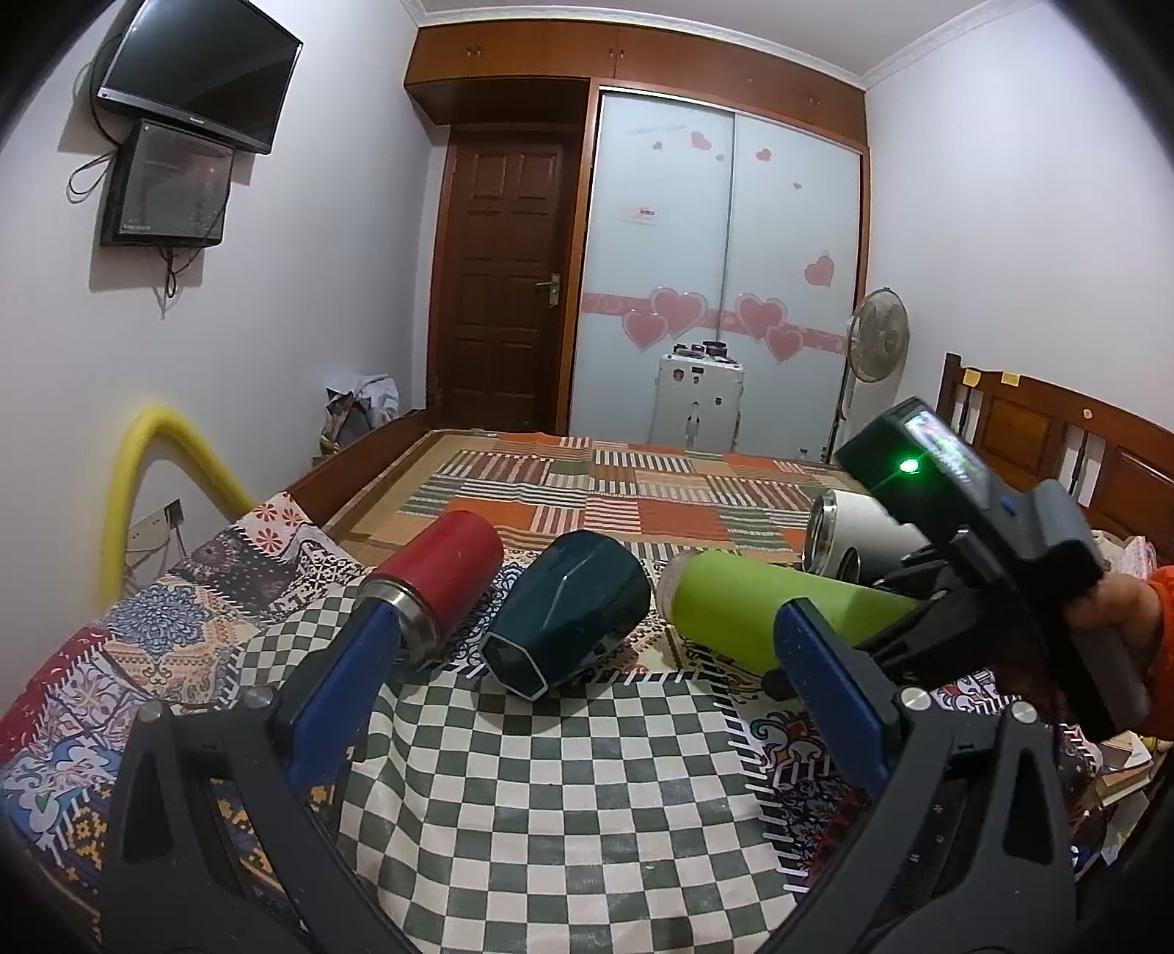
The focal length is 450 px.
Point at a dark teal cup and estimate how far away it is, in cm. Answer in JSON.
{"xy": [572, 617], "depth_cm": 21.5}
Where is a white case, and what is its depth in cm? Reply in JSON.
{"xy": [697, 396], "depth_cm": 182.6}
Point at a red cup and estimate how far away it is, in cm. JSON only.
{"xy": [440, 580], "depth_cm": 24.3}
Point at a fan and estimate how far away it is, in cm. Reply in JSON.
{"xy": [877, 331], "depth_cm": 155.6}
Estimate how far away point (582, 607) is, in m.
0.22
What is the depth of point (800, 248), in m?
1.93
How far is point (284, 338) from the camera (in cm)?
130.9
